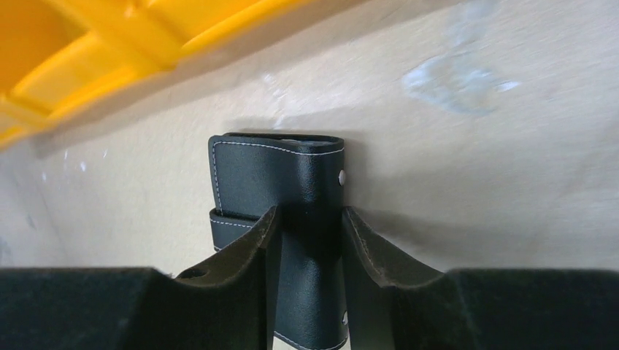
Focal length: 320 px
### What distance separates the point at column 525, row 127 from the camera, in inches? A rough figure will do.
4

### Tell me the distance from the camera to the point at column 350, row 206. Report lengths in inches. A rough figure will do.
5

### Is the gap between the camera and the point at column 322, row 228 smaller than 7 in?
Yes

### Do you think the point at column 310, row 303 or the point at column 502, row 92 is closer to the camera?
point at column 502, row 92

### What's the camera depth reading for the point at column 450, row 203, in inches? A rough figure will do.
5

